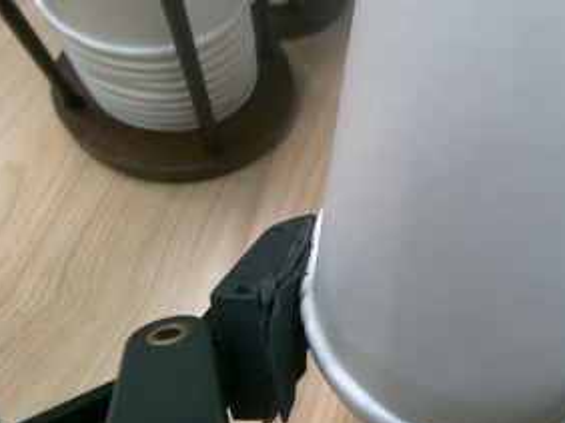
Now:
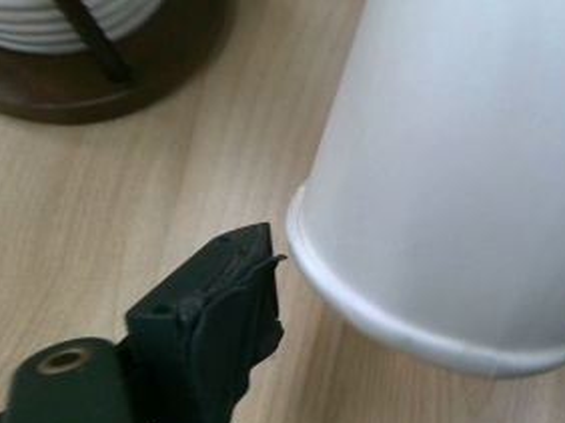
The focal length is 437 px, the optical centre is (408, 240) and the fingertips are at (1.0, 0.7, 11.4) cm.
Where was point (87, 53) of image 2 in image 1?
[196, 131]
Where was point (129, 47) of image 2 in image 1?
[223, 128]
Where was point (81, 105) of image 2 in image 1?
[181, 169]
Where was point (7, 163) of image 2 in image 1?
[119, 209]
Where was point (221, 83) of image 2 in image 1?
[285, 158]
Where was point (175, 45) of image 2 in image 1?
[256, 128]
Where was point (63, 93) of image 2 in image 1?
[170, 159]
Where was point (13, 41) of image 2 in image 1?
[144, 122]
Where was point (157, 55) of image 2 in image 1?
[242, 135]
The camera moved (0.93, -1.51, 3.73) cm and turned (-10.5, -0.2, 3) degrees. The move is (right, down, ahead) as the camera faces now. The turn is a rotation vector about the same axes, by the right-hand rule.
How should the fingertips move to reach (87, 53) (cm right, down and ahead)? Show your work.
Match in image 1: (196, 131)
Lens distortion: small
With the camera's turn undone = (196, 131) rotated by (10.5, 0.2, -3) degrees = (177, 53)
Disparity in x = 177 − 87 = 90 px
Pixels from centre = 177 − 408 = -231 px
Depth = (focal length × move right − pixels from centre × move ahead) / disparity = (437 × 0.93 − (-231) × 3.73) / 90 = (406.41 − (-861.63)) / 90 = 1268.04 / 90 = 14.1 cm
Right of the camera ≈ -10.5 cm
Down from the camera ≈ -6.1 cm
From the fingertips = (right, down, depth) − fingertips = (-10.5, -6.1, 14.1) − (1.0, 0.7, 11.4) = (-11.5, -6.8, 2.7) cm
Between the fingers? no
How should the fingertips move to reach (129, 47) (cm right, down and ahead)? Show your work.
Match in image 1: (223, 128)
Lens distortion: small
With the camera's turn undone = (223, 128) rotated by (10.5, 0.2, -3) degrees = (205, 48)
Disparity in x = 205 − 129 = 76 px
Pixels from centre = 205 − 408 = -203 px
Depth = (focal length × move right − pixels from centre × move ahead) / disparity = (437 × 0.93 − (-203) × 3.73) / 76 = (406.41 − (-757.19)) / 76 = 1163.6 / 76 = 15.3 cm
Right of the camera ≈ -9.9 cm
Down from the camera ≈ -6.9 cm
From the fingertips = (right, down, depth) − fingertips = (-9.9, -6.9, 15.3) − (1.0, 0.7, 11.4) = (-10.9, -7.6, 3.9) cm
Between the fingers? no
